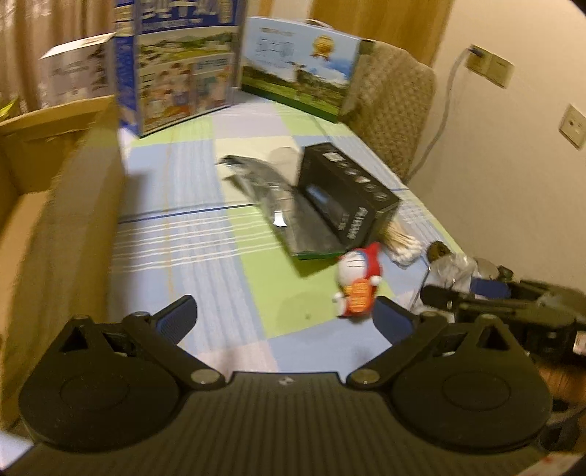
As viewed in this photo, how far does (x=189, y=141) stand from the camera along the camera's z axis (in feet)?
1.40

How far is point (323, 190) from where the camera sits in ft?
1.02

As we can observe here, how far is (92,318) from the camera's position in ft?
0.57

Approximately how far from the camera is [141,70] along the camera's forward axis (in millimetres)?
331

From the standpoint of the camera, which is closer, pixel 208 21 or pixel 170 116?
pixel 208 21

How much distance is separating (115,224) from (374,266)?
0.935ft

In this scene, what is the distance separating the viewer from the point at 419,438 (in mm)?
37

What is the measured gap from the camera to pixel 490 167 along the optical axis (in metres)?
0.66

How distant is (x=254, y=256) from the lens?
0.29 metres

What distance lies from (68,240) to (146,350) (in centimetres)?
14.1

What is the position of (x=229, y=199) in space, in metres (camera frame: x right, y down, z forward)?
(-0.073, -0.041, 0.344)

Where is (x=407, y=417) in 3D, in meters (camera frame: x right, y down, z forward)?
(0.025, 0.039, 0.043)

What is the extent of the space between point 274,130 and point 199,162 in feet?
0.57

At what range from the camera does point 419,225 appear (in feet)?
1.23

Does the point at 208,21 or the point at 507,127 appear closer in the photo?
the point at 208,21

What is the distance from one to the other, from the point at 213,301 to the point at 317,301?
101 millimetres

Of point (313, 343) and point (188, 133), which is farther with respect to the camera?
point (188, 133)

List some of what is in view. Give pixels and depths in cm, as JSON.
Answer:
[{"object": "foil pouch", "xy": [278, 205], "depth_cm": 27.8}, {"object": "checked desk", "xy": [205, 234], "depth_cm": 29.9}]
